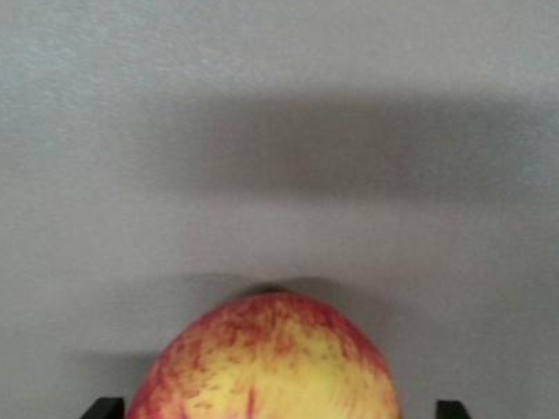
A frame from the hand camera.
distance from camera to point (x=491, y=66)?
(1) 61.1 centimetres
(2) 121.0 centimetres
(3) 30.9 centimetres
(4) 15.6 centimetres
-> 4
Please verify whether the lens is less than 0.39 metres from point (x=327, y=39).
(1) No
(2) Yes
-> 2
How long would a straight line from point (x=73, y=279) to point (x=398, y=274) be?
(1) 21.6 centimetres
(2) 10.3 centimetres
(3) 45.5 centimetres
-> 2
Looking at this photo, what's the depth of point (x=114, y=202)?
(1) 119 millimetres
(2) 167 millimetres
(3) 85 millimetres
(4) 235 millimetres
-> 2
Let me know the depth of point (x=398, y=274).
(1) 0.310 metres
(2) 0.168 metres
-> 2
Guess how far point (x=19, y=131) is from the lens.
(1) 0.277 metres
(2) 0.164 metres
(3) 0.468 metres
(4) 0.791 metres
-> 2
